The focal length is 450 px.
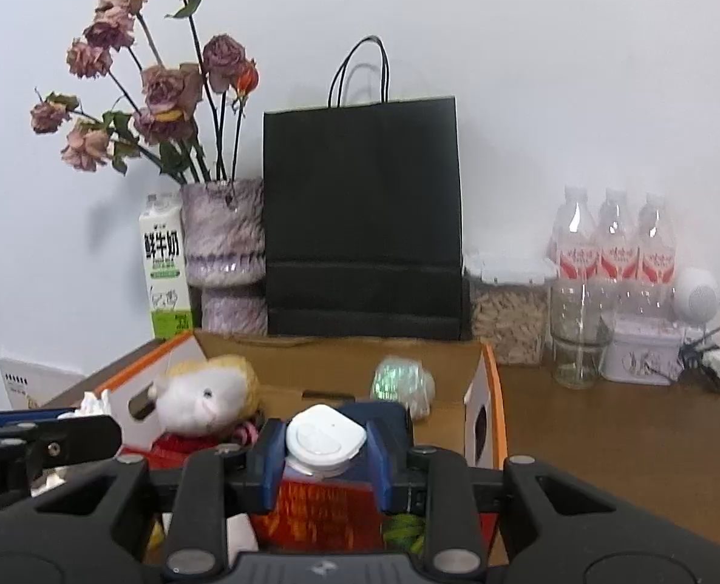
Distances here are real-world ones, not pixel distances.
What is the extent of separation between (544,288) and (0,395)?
58.99 inches

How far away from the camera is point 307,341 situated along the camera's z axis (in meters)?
0.468

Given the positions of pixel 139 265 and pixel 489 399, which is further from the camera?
pixel 139 265

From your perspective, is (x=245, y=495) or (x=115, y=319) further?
(x=115, y=319)

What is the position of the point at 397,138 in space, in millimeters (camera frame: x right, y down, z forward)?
(46, -181, 511)

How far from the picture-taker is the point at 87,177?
77.4cm

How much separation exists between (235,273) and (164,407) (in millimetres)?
311

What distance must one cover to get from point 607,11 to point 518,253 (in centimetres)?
39.9

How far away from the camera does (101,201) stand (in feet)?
2.552

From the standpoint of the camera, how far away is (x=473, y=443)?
1.142ft

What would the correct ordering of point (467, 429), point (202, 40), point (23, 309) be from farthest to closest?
1. point (23, 309)
2. point (202, 40)
3. point (467, 429)

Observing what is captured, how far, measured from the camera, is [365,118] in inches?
20.48

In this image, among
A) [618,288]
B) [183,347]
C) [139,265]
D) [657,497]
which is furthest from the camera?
[139,265]

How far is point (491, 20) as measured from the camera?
537 millimetres

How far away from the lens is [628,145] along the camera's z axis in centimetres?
53.2

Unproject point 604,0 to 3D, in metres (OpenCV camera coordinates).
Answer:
(0.359, -0.426, 0.481)

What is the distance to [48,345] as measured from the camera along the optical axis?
92.7 cm

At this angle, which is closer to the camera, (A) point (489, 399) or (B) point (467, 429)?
(A) point (489, 399)

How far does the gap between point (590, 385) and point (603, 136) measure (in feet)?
1.114

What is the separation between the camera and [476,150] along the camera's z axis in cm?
59.5

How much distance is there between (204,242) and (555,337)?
471mm

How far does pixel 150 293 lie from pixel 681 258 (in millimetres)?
818

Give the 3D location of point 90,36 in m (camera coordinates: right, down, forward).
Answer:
(-0.310, -0.313, 0.403)
